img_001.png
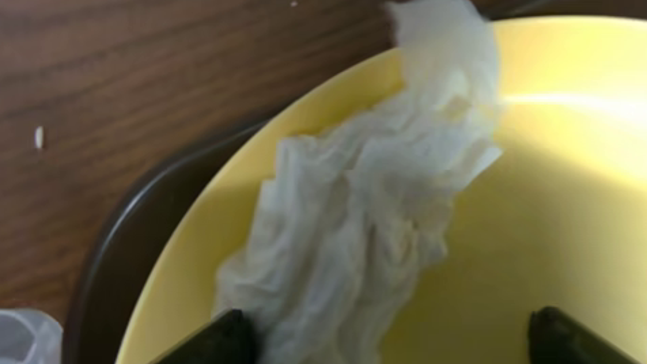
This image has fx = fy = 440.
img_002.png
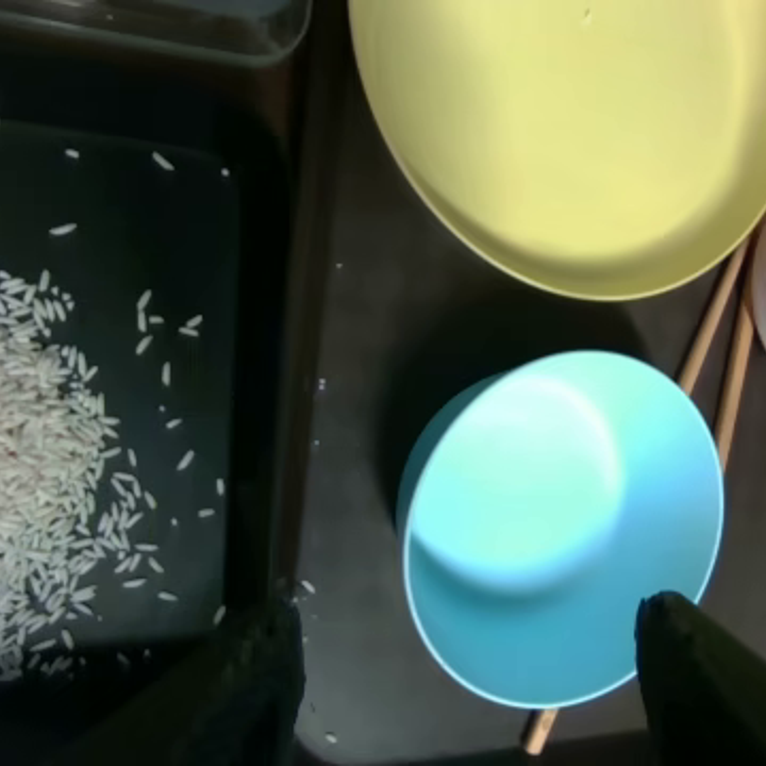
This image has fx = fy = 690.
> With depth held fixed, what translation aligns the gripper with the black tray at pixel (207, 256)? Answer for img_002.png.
Left by 0.080 metres, up by 0.013 metres
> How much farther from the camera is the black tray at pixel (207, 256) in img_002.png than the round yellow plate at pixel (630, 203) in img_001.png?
0.115 metres
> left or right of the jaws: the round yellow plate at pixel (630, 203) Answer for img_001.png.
Right
